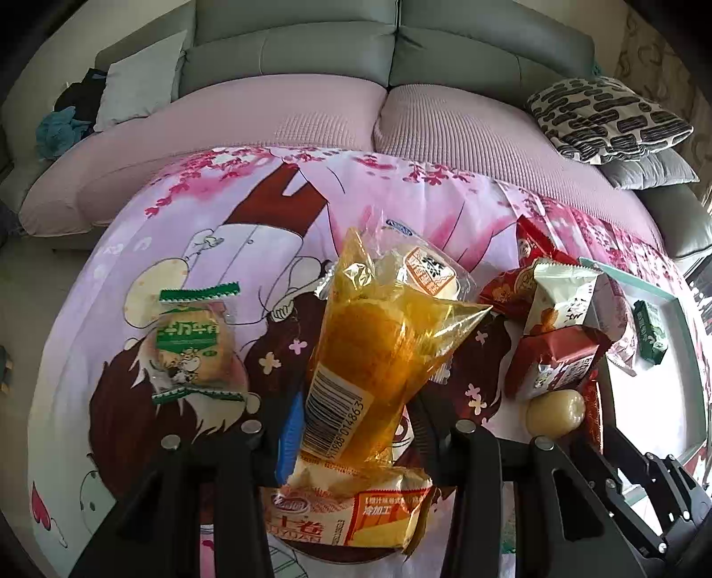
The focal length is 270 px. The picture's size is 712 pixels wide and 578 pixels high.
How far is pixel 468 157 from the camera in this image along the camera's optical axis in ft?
1.099

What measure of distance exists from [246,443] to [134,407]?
5.36 inches

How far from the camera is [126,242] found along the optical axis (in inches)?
7.97

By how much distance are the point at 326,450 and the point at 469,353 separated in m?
0.118

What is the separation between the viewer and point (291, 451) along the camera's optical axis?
77 millimetres

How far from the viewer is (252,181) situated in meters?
0.252

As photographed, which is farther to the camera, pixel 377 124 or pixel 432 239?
pixel 377 124

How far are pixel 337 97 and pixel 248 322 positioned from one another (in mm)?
554

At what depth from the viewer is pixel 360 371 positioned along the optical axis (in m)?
0.092

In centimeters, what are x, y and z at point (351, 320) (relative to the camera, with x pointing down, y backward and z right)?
(0.5, -9.0, -0.1)

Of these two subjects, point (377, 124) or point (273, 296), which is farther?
point (377, 124)

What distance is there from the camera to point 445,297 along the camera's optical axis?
0.154 metres

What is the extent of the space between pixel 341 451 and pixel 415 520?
5.3 cm

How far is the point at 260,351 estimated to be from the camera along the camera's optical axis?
16.7 cm

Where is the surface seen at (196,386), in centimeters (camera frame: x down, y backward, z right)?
(4.8, -13.9, -9.5)

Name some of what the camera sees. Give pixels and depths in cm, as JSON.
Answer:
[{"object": "tabletop", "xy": [133, 249], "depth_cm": 19.7}, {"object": "green-wrapped cake", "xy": [196, 343], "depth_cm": 14.3}, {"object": "orange cake roll", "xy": [378, 343], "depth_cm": 8.9}]

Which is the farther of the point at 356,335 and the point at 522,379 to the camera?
the point at 522,379

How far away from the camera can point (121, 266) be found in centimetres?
18.6
